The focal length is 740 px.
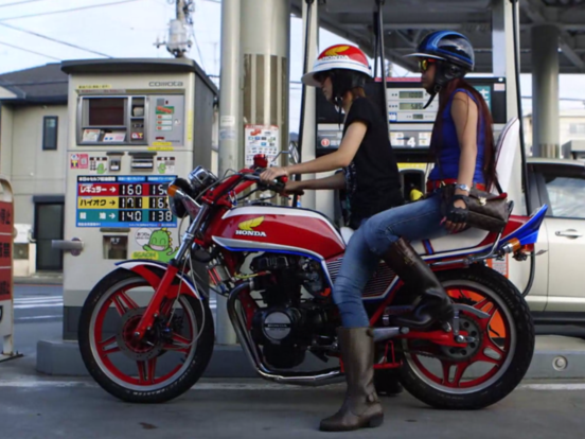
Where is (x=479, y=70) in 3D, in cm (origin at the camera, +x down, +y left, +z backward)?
(-371, -465, -1829)

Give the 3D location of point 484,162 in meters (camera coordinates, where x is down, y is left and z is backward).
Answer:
(-0.32, -1.07, -4.10)

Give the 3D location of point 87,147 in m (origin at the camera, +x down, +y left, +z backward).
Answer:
(-0.55, 1.56, -5.71)

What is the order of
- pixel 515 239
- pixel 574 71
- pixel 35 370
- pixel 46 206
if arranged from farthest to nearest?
1. pixel 46 206
2. pixel 574 71
3. pixel 35 370
4. pixel 515 239

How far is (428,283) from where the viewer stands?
388 centimetres

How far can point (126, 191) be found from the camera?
5.66 metres

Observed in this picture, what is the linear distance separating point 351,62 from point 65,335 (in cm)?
302

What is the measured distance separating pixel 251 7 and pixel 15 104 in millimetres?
23832

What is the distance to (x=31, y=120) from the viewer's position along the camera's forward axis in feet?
90.0

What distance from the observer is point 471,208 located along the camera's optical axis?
3.85 metres

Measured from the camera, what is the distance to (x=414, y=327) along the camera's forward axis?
13.0 feet

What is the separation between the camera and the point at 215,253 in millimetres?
4236

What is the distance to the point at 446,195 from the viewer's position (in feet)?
12.7

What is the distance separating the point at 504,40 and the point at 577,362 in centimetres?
269

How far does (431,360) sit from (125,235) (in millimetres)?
2500

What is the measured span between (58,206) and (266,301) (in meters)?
24.6

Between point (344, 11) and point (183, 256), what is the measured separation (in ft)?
26.5

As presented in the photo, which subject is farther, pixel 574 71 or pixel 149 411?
pixel 574 71

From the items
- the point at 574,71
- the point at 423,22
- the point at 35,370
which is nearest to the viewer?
the point at 35,370

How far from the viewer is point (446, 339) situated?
4.02 m

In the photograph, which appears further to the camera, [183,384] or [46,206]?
[46,206]

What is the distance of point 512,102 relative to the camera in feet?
19.7

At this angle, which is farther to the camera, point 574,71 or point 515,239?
point 574,71
